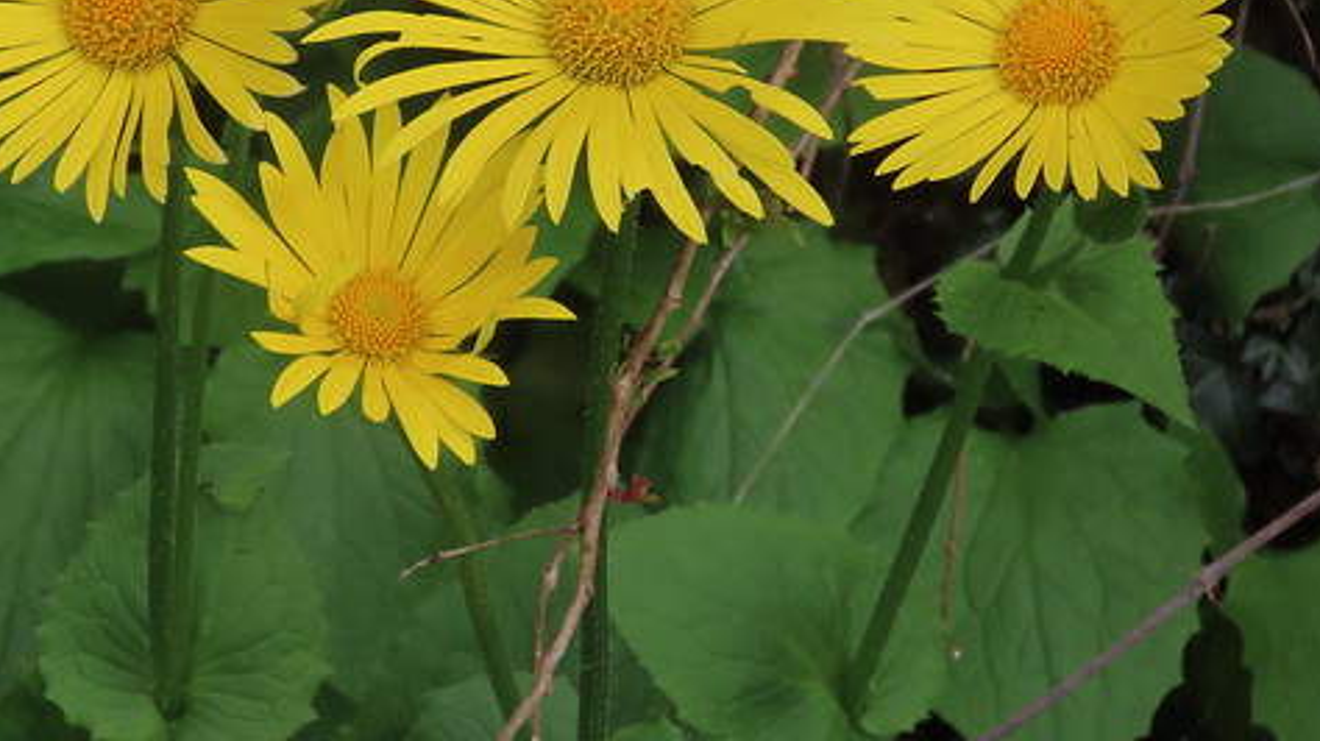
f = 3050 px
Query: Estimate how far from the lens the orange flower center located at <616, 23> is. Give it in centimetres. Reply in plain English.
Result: Seen from the camera, the orange flower center located at <616, 23> lies at a depth of 27.6cm.
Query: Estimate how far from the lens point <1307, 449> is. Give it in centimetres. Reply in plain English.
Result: Seen from the camera, point <1307, 449> lies at a depth of 44.3cm.
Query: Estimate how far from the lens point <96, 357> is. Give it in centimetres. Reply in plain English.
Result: Seen from the camera, point <96, 357> lies at a depth of 40.3cm.
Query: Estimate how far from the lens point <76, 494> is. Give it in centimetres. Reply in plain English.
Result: Seen from the camera, point <76, 494> lies at a depth of 39.1cm.
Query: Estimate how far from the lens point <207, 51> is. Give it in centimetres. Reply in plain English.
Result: Seen from the camera, point <207, 51> lies at a depth of 27.8cm.
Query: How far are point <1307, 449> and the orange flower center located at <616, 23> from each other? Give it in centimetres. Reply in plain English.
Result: distance from point <1307, 449> to the orange flower center located at <616, 23> is roughly 20.5cm
